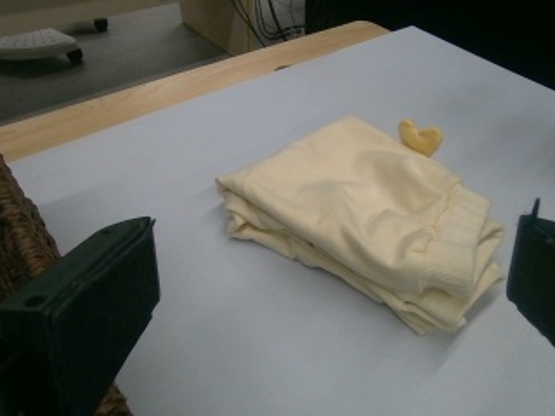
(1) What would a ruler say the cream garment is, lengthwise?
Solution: about 0.196 m
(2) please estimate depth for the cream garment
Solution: about 0.283 m
